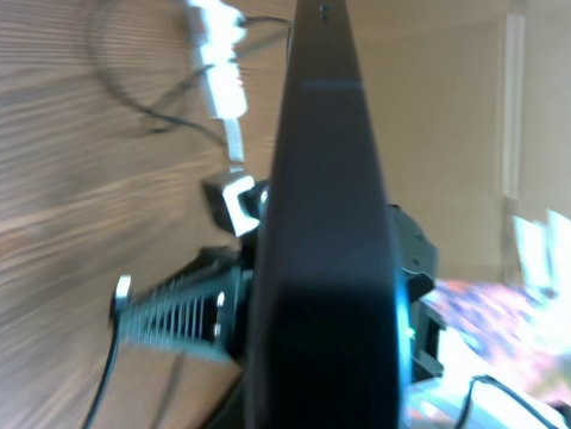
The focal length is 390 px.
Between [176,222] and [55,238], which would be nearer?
[55,238]

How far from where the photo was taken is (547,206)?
0.824 m

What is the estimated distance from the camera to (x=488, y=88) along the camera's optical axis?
2.631 ft

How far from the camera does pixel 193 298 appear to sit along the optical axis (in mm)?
253

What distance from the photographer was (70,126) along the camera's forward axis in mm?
381

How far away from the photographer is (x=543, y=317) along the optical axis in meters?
0.901

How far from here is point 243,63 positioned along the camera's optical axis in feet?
2.162

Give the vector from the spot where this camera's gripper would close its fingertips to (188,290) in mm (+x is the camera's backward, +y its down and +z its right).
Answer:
(-163, 16, -66)

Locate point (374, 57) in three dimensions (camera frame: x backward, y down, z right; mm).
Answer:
(-866, -354, 201)

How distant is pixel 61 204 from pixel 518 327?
100.9 cm

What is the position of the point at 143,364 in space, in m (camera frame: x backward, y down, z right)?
(-0.463, 0.177, -0.169)

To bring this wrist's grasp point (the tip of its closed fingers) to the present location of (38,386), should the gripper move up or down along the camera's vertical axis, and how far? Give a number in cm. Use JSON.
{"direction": "down", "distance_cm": 12.2}

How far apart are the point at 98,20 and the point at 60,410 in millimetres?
391

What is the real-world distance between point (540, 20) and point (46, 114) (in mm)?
865

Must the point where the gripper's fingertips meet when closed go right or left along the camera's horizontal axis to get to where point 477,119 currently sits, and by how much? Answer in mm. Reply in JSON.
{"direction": "right", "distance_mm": 417}

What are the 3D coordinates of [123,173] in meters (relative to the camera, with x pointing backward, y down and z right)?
(-0.438, -0.046, -0.181)

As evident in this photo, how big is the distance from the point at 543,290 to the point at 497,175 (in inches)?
11.68

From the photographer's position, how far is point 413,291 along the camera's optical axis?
0.906 feet

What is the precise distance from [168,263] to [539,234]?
80.1 centimetres

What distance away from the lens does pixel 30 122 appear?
0.347 metres

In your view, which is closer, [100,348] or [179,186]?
[100,348]

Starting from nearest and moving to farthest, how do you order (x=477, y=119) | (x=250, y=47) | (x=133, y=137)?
(x=133, y=137), (x=250, y=47), (x=477, y=119)

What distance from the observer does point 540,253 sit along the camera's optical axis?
2.812 feet

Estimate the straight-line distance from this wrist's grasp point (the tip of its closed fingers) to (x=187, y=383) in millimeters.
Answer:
499

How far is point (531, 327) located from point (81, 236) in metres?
0.996

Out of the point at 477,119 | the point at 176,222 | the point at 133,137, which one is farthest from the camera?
the point at 477,119

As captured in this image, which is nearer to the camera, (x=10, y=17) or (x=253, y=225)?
(x=253, y=225)
